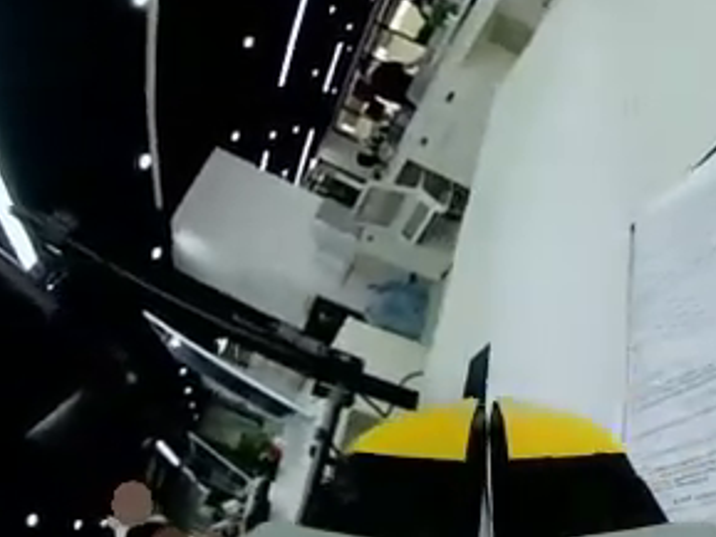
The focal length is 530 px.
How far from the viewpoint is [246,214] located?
4.92m

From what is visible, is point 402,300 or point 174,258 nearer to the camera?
point 402,300

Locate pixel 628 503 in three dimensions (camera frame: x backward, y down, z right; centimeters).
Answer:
(-7.0, 4.0, 4.0)

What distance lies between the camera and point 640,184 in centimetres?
34.8

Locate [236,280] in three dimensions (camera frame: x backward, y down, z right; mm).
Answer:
(-5030, 145, -1187)

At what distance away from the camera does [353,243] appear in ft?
13.36

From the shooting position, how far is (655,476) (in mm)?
213

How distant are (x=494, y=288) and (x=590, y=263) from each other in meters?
0.22

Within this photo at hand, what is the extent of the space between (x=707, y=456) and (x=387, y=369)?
2113mm

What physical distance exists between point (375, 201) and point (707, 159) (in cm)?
329.8

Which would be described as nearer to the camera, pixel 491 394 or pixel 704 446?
pixel 704 446

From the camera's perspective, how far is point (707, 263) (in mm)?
231

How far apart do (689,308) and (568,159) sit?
1.074 ft

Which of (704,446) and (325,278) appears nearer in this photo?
(704,446)

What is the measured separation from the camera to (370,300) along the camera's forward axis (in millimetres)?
4576

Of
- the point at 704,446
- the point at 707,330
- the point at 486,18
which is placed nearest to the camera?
the point at 704,446

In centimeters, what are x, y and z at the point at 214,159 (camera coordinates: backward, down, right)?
(-519.9, -106.1, -151.1)

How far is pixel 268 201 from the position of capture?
5.02 meters

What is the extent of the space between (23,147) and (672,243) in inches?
139.56

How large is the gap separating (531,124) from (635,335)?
1.730ft

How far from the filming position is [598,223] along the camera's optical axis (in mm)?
401

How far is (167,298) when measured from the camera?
2.523 ft

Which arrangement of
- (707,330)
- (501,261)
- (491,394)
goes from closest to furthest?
(707,330)
(491,394)
(501,261)
